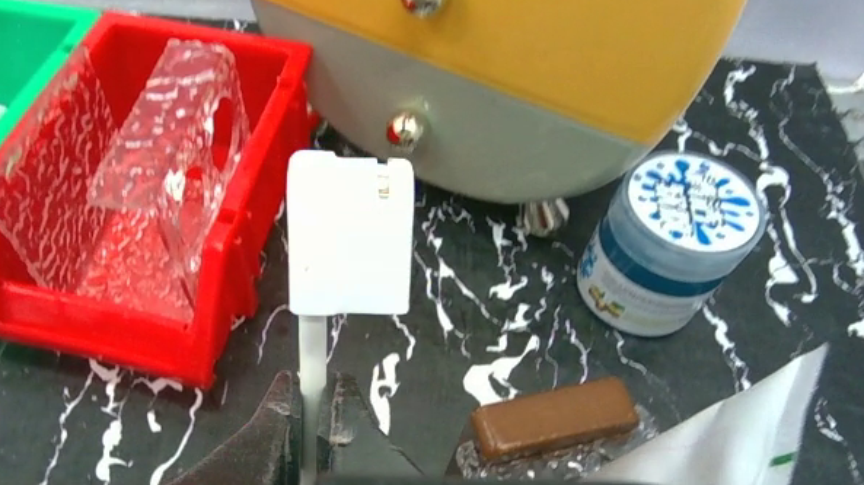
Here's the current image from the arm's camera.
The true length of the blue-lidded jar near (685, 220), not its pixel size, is 0.092 m.
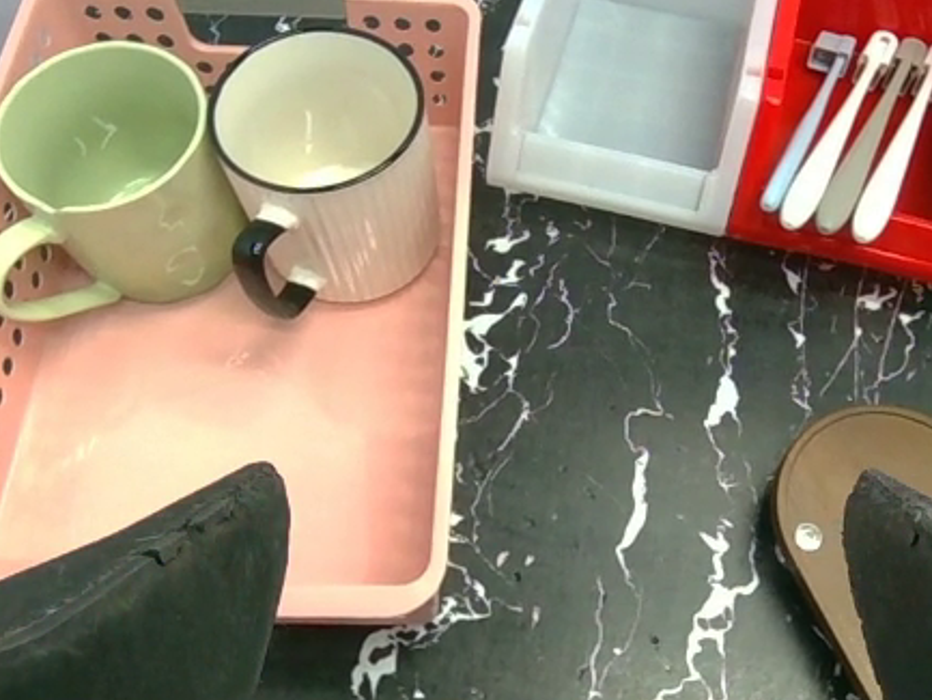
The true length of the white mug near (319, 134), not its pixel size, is 0.119 m.
